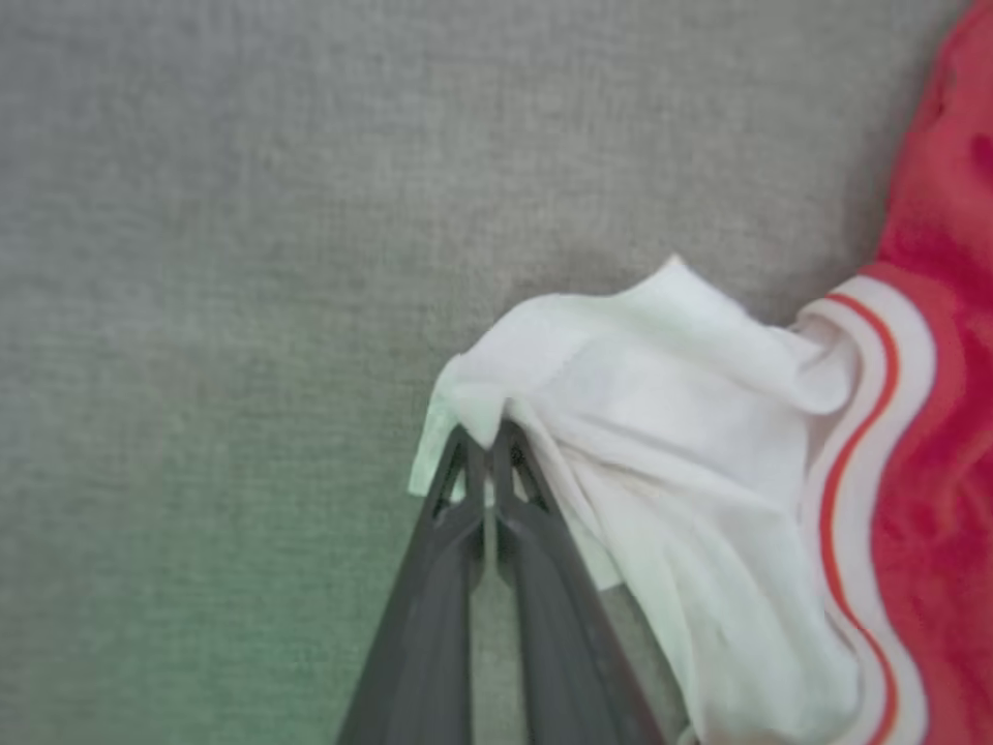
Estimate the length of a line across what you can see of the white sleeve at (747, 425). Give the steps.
Physical size ~ 7.7 cm
Edge pixels: (611, 587), (830, 328)
Apparent size = sqrt((830 - 611)**2 + (587 - 328)**2) = 339 px
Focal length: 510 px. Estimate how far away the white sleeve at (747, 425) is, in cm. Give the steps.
Distance = focal length * physical size / apparent size = 510 * 7.7 / 339 = 11.6 cm
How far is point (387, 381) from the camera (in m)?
0.108
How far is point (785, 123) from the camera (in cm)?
12.1
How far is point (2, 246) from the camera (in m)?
0.096
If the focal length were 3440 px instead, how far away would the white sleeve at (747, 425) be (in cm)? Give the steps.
Distance = focal length * physical size / apparent size = 3440 * 7.7 / 339 = 78.1 cm
